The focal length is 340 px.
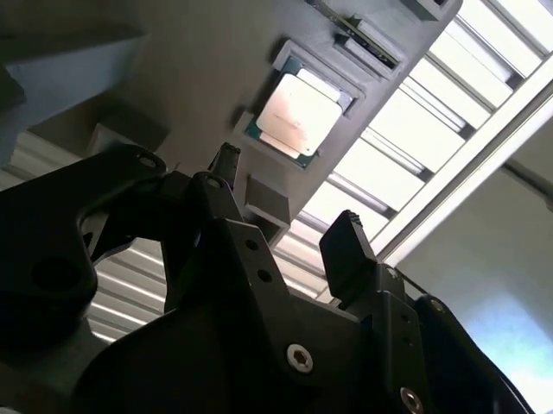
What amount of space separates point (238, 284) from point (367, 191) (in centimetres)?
20.2

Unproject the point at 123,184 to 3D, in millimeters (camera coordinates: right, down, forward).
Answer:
(-41, -6, 91)

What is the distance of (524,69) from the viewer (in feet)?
0.712

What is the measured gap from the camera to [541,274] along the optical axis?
55.65 inches

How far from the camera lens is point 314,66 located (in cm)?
19.8

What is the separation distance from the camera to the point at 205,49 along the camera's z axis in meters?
0.199

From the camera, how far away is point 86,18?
19.0cm

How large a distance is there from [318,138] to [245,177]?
59mm

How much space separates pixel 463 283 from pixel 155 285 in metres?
1.456

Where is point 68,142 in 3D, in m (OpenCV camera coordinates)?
(-0.139, -0.043, 0.228)

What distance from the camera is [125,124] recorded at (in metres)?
0.200

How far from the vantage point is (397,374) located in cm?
7.0

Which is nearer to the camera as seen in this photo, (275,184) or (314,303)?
(314,303)

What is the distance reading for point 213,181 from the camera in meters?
0.113

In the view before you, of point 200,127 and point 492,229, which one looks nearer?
point 200,127

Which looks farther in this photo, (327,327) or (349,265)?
(349,265)

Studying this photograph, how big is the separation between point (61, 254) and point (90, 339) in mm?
17

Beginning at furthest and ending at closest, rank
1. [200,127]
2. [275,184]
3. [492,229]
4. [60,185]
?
[492,229] > [275,184] > [200,127] > [60,185]

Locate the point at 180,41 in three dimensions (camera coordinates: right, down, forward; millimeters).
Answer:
(-55, -95, 196)

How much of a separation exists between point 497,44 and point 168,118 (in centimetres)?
21.1

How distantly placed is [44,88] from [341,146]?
0.560ft

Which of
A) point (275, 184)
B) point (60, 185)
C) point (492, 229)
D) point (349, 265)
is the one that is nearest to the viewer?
point (60, 185)

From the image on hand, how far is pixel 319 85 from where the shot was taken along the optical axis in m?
0.199
